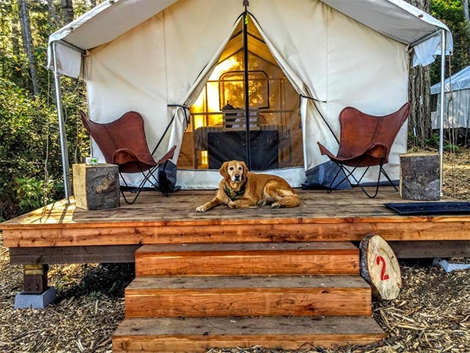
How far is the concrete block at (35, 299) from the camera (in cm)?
257.6
